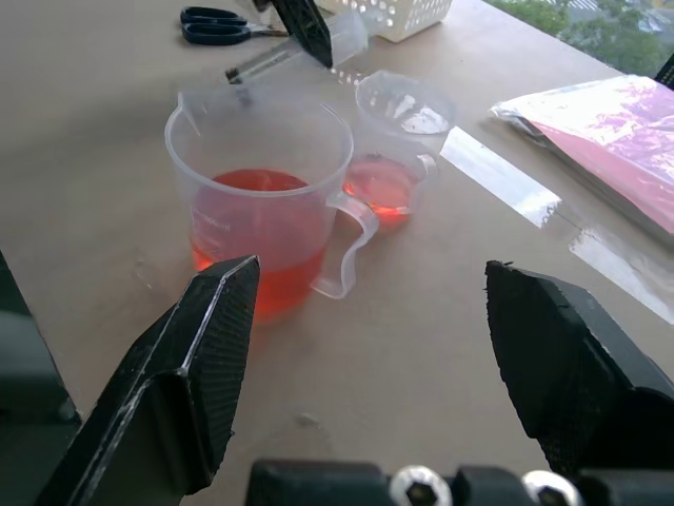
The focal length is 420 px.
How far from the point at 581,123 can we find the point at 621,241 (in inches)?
6.10

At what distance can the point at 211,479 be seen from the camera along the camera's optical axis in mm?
69

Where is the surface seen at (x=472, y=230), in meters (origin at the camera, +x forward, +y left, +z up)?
(0.326, -0.110, 0.017)

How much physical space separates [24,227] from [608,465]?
324mm

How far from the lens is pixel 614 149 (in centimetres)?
39.9

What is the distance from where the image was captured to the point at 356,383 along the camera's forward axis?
0.230 metres

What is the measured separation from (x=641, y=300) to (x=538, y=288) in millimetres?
287

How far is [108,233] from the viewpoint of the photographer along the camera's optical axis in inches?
10.85

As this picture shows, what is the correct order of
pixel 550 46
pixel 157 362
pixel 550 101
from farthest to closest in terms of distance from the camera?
pixel 550 46
pixel 550 101
pixel 157 362

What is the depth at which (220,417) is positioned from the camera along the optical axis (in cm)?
7.2

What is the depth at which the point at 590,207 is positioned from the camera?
36.6 cm

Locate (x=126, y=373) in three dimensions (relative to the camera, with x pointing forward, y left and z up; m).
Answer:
(0.061, 0.030, -0.018)

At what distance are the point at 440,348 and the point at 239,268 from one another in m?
0.191

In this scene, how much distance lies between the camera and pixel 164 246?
10.79 inches

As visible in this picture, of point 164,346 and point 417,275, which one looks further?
point 417,275

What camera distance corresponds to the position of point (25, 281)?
0.807ft

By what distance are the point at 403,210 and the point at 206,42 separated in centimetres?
30.0

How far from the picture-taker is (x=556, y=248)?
32.4cm

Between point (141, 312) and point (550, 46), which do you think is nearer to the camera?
point (141, 312)

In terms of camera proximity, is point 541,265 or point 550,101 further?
point 550,101

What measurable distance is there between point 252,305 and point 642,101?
0.574 metres

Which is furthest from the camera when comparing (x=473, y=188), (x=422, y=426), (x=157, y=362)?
(x=473, y=188)

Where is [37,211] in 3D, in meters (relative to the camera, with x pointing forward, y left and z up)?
(0.279, 0.201, 0.028)
